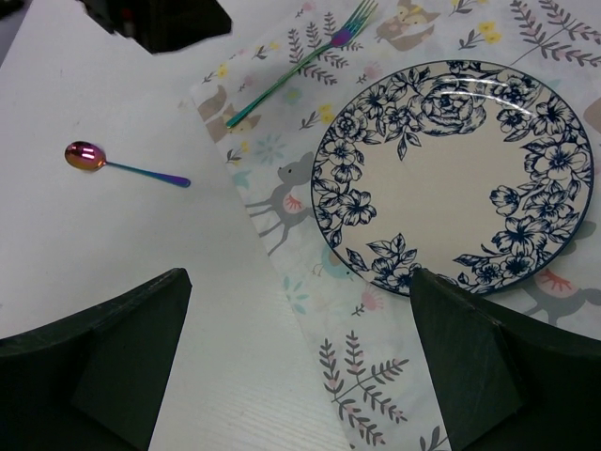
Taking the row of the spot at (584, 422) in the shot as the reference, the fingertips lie above it.
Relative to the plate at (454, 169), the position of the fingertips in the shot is lower.
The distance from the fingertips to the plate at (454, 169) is 22 cm.
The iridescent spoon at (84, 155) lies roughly 45 cm from the fingertips.
